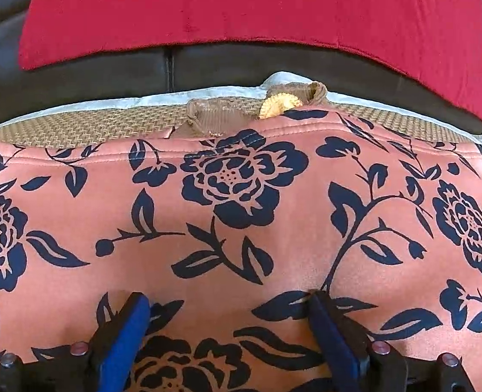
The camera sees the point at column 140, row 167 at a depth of 16.5 centimeters.
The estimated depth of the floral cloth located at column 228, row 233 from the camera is 12.9 centimeters.
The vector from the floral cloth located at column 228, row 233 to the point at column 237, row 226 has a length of 0.6 centimeters.
